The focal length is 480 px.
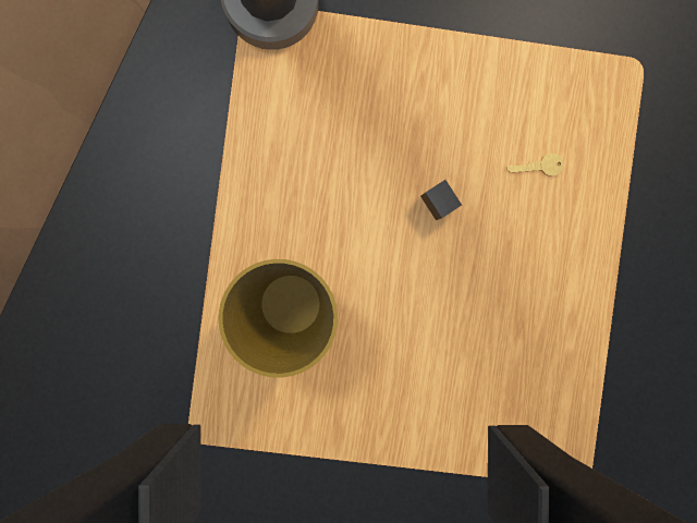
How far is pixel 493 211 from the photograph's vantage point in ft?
1.54

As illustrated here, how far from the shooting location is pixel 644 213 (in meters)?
0.48

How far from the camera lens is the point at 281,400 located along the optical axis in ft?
1.52

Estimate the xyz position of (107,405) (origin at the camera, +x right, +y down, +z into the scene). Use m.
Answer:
(-0.230, 0.138, 0.460)

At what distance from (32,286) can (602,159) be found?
0.56 m

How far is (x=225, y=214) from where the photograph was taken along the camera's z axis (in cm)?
46.1

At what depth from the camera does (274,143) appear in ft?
1.51

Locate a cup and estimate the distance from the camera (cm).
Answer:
(278,318), 45.9 cm

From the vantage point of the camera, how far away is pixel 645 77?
1.561ft

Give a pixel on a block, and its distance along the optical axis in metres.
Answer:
(441, 199), 0.441 metres

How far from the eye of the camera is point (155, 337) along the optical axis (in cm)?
46.1

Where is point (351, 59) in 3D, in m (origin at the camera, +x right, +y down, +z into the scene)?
(0.003, -0.194, 0.464)

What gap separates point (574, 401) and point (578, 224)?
173 millimetres

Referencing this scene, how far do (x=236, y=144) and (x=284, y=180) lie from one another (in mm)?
57

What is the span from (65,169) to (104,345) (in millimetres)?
436

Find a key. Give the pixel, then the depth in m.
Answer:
(542,165), 0.468 m

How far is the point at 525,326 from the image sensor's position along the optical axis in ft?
1.55
